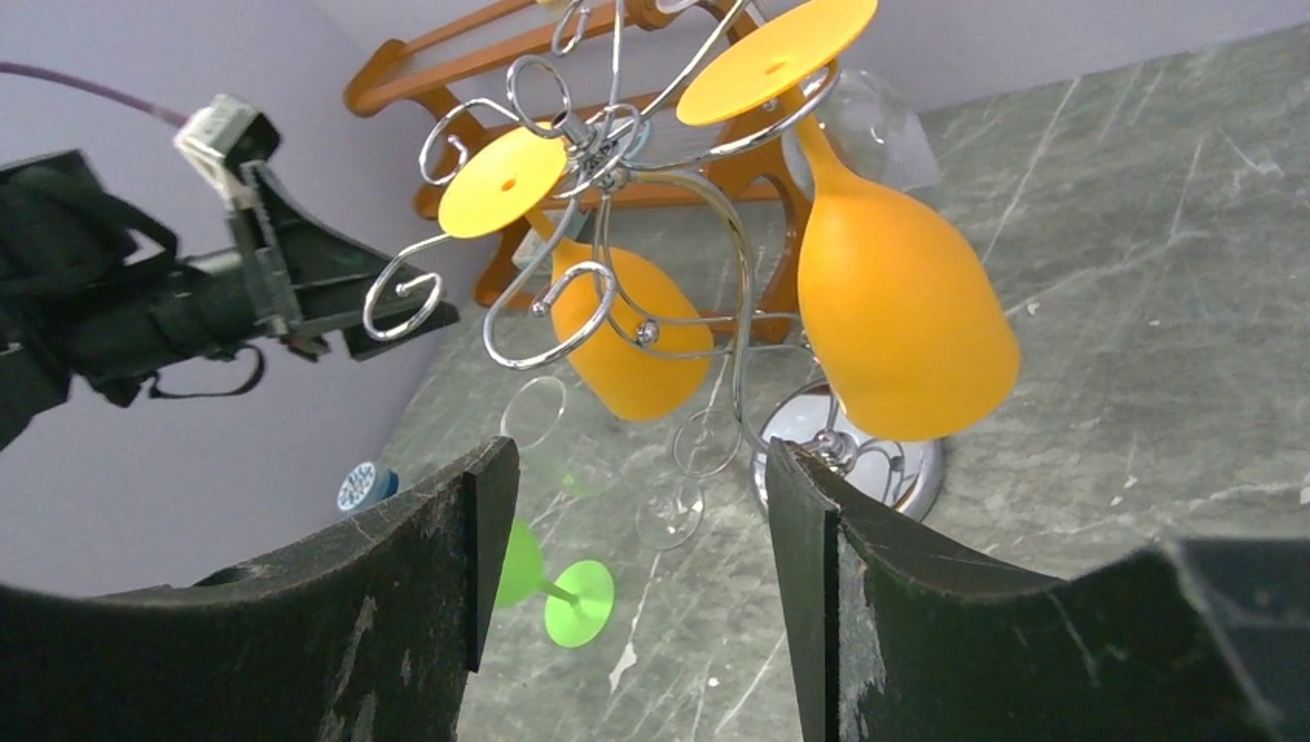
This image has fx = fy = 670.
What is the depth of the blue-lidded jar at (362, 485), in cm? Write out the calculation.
Physical size ≈ 6.8 cm
Opposite edges: (337, 499), (392, 471)
Size in pixels = sqrt((392 - 337)^2 + (499 - 471)^2) = 62 px
Depth = focal length * physical size / size in pixels = 670 * 6.8 / 62 = 73.5 cm
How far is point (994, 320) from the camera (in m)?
0.287
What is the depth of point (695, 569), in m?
0.534
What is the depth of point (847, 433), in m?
0.497
